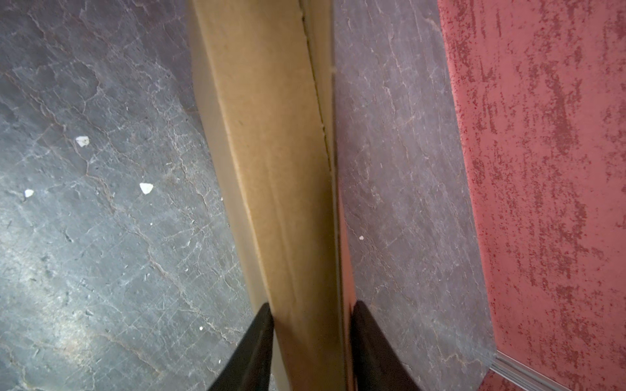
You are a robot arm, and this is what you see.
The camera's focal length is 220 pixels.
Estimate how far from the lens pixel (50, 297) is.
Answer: It's roughly 153 mm from the lens.
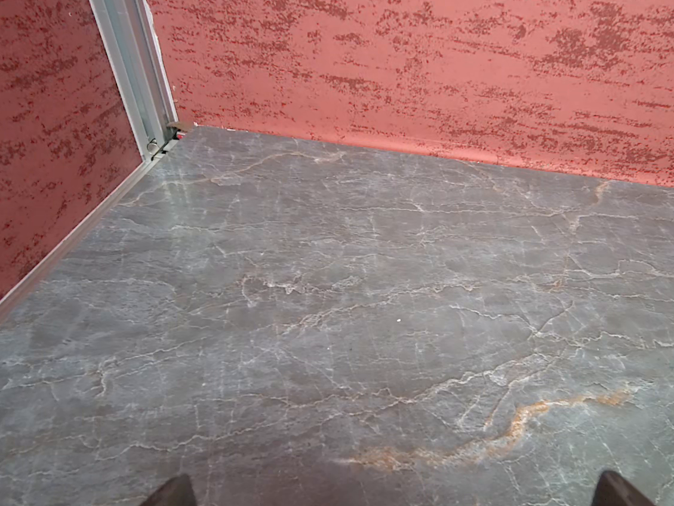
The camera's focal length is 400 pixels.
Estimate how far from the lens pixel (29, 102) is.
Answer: It's roughly 353 mm from the lens.
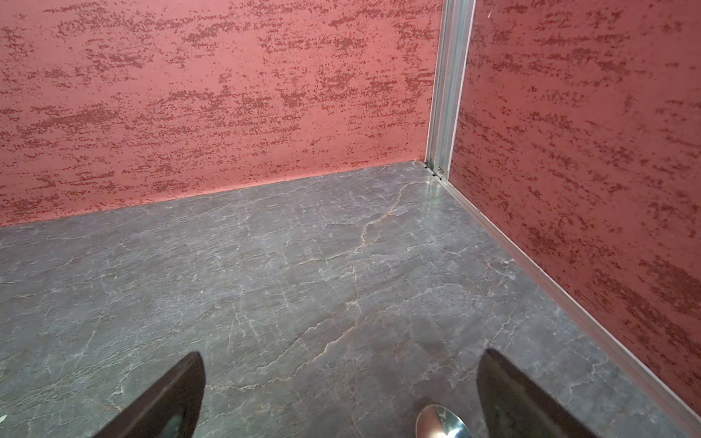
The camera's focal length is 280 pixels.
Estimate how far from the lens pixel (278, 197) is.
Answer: It's roughly 415 mm from the lens.
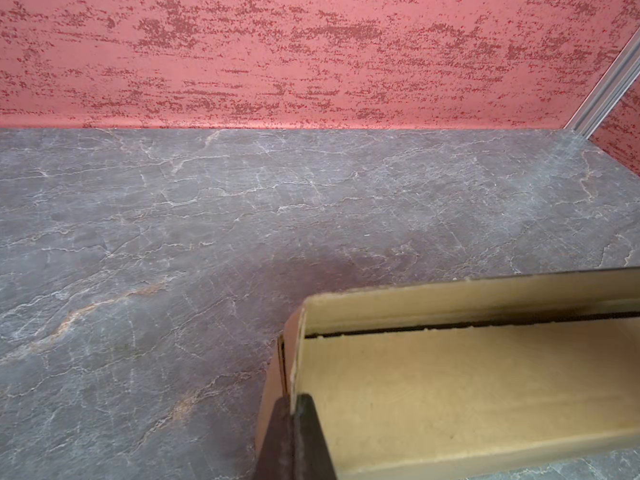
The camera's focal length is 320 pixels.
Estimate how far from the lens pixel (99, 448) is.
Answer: It's roughly 194 mm from the lens.
